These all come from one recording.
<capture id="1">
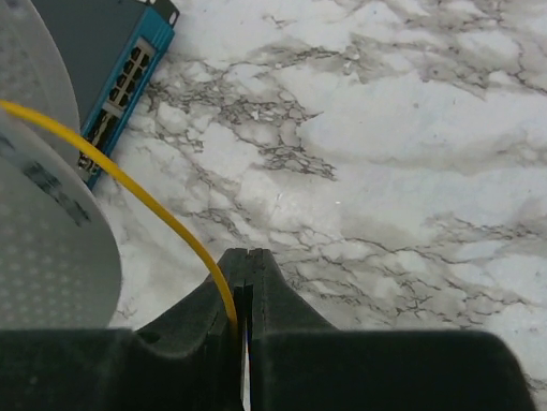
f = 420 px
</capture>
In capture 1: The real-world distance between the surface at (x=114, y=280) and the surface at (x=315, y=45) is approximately 11.7 in.
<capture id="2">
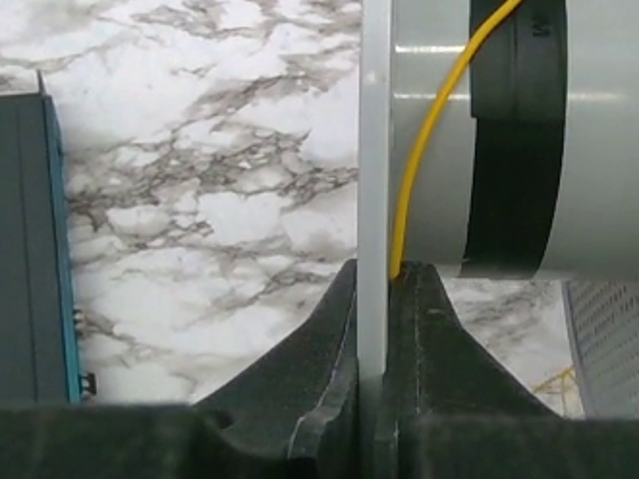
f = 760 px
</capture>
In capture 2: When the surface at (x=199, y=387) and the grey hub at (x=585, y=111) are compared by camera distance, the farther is the surface at (x=199, y=387).
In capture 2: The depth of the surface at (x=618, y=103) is 5.3 in.
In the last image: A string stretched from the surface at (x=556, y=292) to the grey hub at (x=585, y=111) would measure 17.5 in.
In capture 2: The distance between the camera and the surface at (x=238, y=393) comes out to 3.5 in.
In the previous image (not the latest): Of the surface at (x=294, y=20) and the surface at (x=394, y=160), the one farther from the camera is the surface at (x=294, y=20).
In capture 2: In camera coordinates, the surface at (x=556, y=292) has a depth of 21.9 in.
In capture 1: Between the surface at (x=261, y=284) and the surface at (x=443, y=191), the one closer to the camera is the surface at (x=261, y=284).
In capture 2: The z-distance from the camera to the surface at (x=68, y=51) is 22.8 in.
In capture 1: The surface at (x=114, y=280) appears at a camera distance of 4.5 in.
